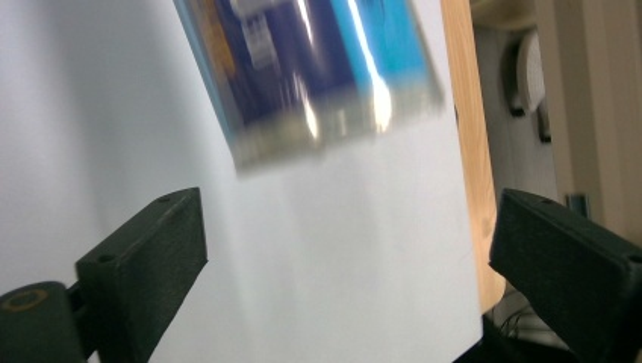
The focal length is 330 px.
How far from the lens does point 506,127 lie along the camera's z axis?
4.900 feet

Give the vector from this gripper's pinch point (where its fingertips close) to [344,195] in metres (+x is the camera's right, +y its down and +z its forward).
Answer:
(0.010, 0.005, 0.150)

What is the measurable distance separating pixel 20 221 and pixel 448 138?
338 mm

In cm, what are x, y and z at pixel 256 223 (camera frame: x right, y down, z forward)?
(-4.3, 2.8, 22.0)

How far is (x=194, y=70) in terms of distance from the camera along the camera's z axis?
0.202m

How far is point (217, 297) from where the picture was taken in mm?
204

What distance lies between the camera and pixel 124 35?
0.594 ft

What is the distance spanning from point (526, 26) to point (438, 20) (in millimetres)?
1547

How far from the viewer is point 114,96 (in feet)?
0.580

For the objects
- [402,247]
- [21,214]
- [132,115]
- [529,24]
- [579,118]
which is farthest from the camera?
[529,24]

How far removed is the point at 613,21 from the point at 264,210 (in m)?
1.265

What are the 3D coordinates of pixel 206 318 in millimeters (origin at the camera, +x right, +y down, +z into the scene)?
(-69, 84, 199)

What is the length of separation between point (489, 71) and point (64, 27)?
1593 mm

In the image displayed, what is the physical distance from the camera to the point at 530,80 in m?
1.463

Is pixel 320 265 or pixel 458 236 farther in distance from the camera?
pixel 458 236

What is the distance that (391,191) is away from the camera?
0.958 feet

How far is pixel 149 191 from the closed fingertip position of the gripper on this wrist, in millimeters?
127

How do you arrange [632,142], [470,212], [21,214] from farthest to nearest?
1. [632,142]
2. [470,212]
3. [21,214]

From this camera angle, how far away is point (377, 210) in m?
0.282

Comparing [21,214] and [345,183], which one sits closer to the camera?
[21,214]

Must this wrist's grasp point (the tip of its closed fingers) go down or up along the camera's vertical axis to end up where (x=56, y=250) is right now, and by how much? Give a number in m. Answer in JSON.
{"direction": "down", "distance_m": 0.027}

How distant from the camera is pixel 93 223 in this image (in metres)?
0.169

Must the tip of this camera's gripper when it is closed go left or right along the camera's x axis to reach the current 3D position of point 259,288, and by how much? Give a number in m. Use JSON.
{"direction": "left", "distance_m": 0.049}

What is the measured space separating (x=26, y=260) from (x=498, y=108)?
164.9 cm

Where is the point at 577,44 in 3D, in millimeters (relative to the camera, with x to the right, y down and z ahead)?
(819, -435, 1040)

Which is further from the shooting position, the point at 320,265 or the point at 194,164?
the point at 320,265

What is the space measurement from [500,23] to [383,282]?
5.150 ft
